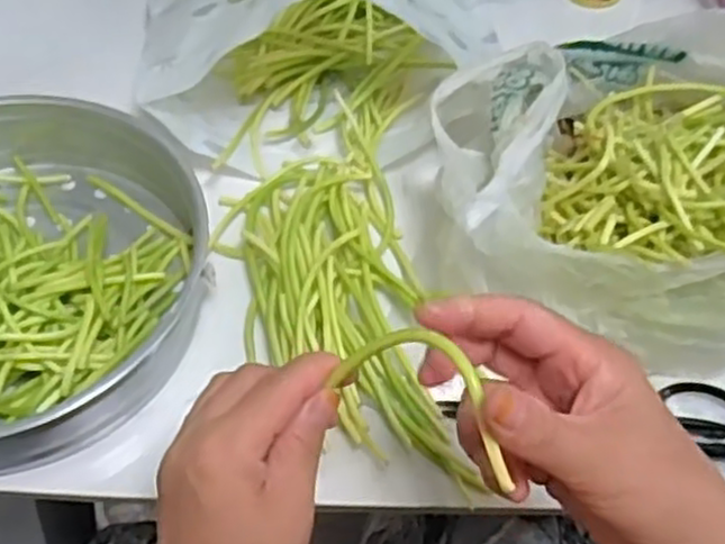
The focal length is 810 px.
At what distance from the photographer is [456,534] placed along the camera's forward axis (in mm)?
686

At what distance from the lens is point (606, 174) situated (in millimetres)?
525

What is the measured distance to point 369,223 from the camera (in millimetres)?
569

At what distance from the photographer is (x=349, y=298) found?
52.2 centimetres

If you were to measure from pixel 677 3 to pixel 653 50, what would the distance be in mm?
252

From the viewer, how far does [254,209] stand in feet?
1.854

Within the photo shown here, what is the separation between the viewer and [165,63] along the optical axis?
22.40 inches

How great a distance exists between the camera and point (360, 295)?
20.49 inches

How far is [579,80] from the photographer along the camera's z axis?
0.587 meters

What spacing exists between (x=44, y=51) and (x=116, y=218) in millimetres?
240

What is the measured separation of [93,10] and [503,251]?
50.5cm

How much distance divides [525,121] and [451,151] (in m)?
0.048

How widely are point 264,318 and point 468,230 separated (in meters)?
0.139

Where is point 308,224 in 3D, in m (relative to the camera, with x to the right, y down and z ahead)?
(-0.037, -0.032, 0.542)

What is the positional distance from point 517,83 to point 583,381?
0.799 ft

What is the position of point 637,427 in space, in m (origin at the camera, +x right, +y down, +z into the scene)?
(0.102, 0.058, 0.313)

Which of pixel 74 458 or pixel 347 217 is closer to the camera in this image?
pixel 74 458

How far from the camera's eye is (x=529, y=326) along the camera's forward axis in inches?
12.92

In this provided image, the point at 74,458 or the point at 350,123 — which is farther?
the point at 350,123

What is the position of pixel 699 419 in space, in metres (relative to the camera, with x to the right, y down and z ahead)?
(0.197, 0.087, 0.494)
